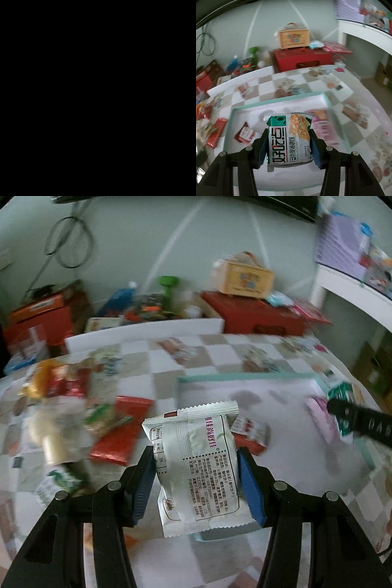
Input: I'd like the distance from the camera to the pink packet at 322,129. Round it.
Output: 18 centimetres
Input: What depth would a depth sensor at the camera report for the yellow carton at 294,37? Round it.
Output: 52 centimetres
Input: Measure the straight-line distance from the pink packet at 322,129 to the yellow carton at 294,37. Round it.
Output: 58 centimetres
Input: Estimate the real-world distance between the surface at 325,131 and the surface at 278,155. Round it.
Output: 13 centimetres
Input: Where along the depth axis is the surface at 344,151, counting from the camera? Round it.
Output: 16 centimetres
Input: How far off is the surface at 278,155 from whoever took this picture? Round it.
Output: 8 centimetres
